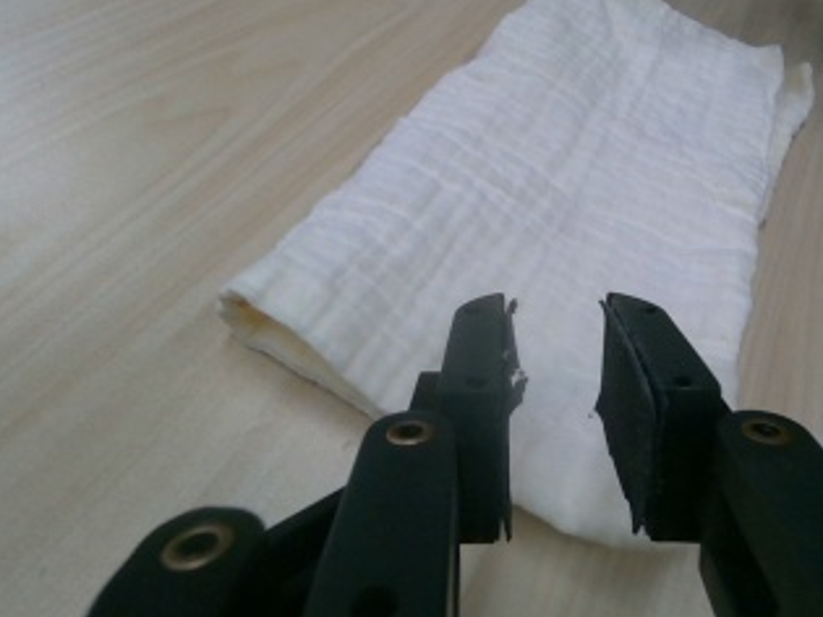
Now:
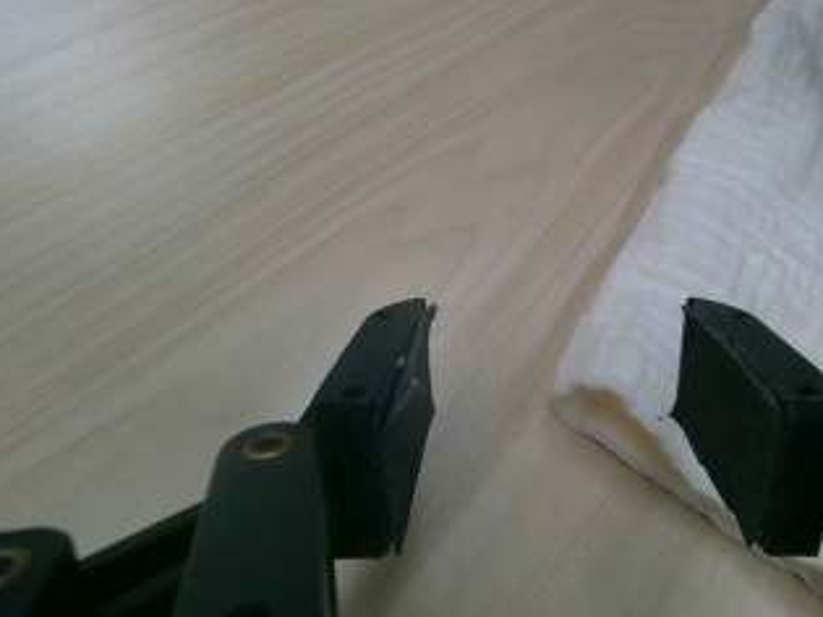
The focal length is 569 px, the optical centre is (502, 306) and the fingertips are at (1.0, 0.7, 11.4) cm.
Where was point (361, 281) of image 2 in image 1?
[126, 148]
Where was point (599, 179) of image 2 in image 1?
[347, 73]
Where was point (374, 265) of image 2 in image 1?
[136, 138]
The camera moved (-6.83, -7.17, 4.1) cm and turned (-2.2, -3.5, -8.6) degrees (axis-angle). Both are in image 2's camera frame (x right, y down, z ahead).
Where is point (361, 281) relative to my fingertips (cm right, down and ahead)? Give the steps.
Same point in image 1: (126, 148)
Lens distortion: small
Without the rotation = (126, 148) rotated by (2.2, 3.5, 8.6) degrees = (198, 80)
Shift in y = 80 - 281 = -201 px
Pixels from centre = 80 - 306 = -226 px
Depth = (focal length * move down - pixels from centre * move ahead) / shift = (569 * (-7.17) - (-226) * 4.1) / (-201) = (-4079.73 - (-926.6)) / (-201) = -3153.13 / (-201) = 15.7 cm
Right of the camera = (x - centre x) * depth / focal length = (361 - 502) * 15.7 / 569 = -3.9 cm
Down from the camera = (y - centre y) * depth / focal length = (281 - 306) * 15.7 / 569 = -0.7 cm
From the fingertips = (right, down, depth) - fingertips = (-3.9, -0.7, 15.7) - (1.0, 0.7, 11.4) = (-4.9, -1.4, 4.3) cm
Would the fingertips close on that exact spot? no
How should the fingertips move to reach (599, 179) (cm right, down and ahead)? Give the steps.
Same point in image 1: (347, 73)
Lens distortion: small
Without the rotation = (347, 73) rotated by (2.2, 3.5, 8.6) degrees = (419, 32)
Shift in x = 419 - 599 = -180 px
Pixels from centre = 419 - 502 = -83 px
Depth = (focal length * move right - pixels from centre * move ahead) / shift = (569 * (-6.83) - (-83) * 4.1) / (-180) = (-3886.27 - (-340.3)) / (-180) = -3545.97 / (-180) = 19.7 cm
Right of the camera = (x - centre x) * depth / focal length = (599 - 502) * 19.7 / 569 = 3.4 cm
Down from the camera = (y - centre y) * depth / focal length = (179 - 306) * 19.7 / 569 = -4.4 cm
From the fingertips = (right, down, depth) - fingertips = (3.4, -4.4, 19.7) - (1.0, 0.7, 11.4) = (2.4, -5.1, 8.3) cm
Would the fingertips close on that exact spot? no
